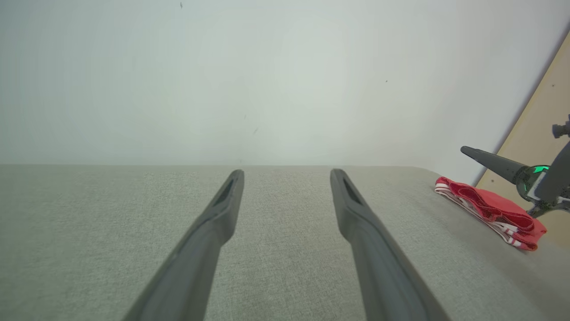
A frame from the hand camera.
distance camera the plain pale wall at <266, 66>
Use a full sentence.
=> As far as I can tell, the plain pale wall at <266, 66> is 50.3 cm from the camera.
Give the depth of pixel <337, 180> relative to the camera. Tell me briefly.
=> The depth of pixel <337, 180> is 9.4 cm.
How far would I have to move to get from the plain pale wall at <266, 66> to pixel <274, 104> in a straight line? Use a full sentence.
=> In the real scene, the plain pale wall at <266, 66> and pixel <274, 104> are separated by 9.2 cm, point to point.
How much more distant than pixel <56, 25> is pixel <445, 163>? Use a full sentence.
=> How much farther pixel <445, 163> is than pixel <56, 25> from the camera: 48.1 cm.
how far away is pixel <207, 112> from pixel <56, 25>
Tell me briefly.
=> The straight-line distance between pixel <56, 25> and pixel <207, 112> is 29.2 cm.
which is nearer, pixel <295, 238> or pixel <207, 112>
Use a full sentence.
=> Of the two, pixel <295, 238> and pixel <207, 112>, the one nearest the camera is pixel <295, 238>.
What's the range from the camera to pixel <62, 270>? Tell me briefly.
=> The z-distance from the camera to pixel <62, 270> is 15.5 cm.
